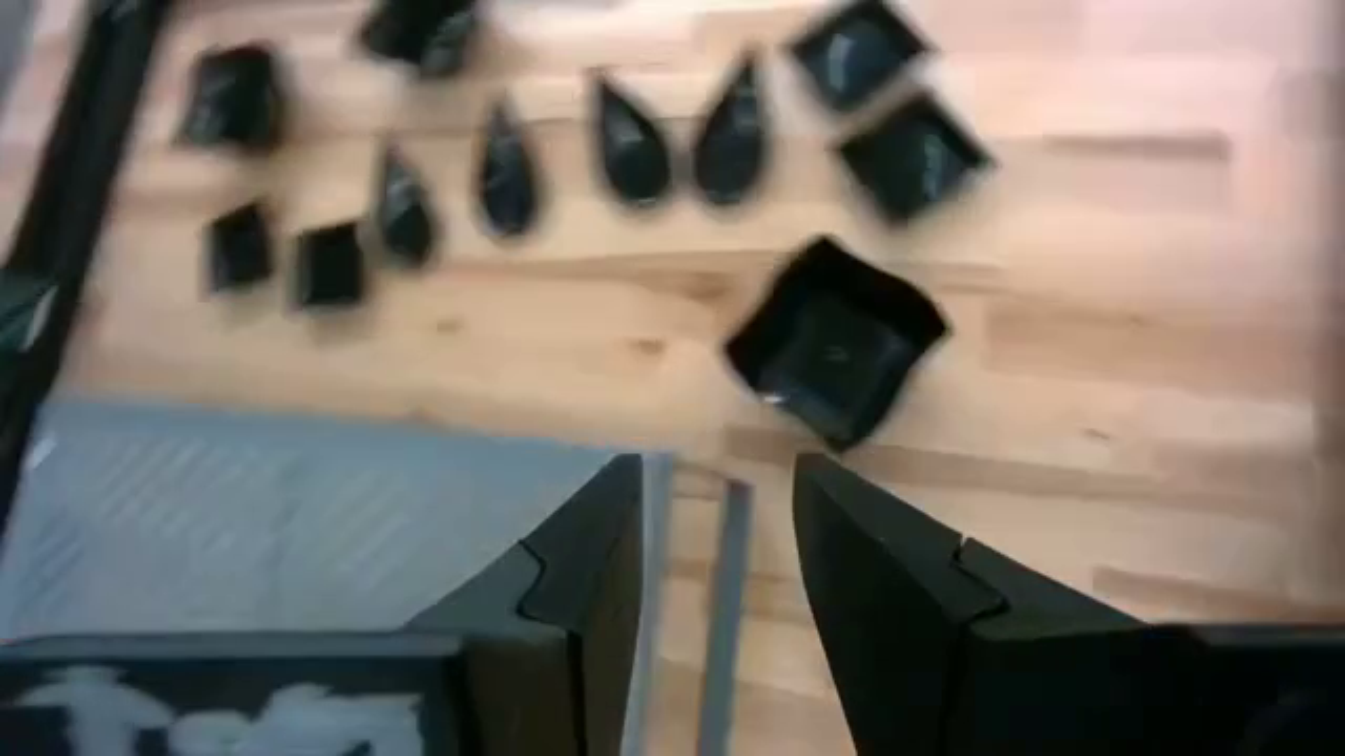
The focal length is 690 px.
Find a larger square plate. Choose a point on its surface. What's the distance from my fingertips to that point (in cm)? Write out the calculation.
Where the fingertips would meet: pixel (734, 490), depth ≈ 10.9 cm
Larger square plate: pixel (837, 341), depth ≈ 37.3 cm
Ahead = object depth − fingertip depth = 37.3 − 10.9 = 26.4 cm
Right of the fingertips ≈ 8.2 cm
Down from the fingertips ≈ -3.6 cm
Distance = √(ahead² + right² + down²) = √(26.4² + 8.2² + (-3.6)²) = 27.9 cm
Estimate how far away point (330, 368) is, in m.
0.475
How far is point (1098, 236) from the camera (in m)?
0.342
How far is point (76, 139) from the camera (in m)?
0.599
